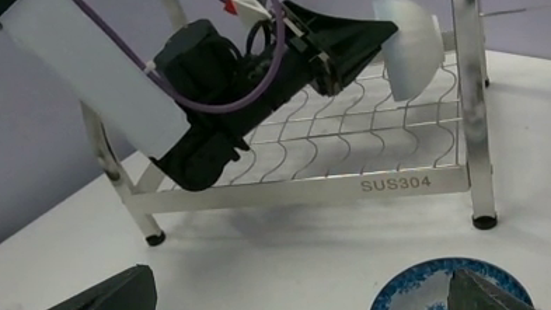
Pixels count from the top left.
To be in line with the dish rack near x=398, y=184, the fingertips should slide 78 millimetres right.
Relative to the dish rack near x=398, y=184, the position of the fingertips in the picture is lower.
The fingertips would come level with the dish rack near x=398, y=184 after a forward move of 266 millimetres.
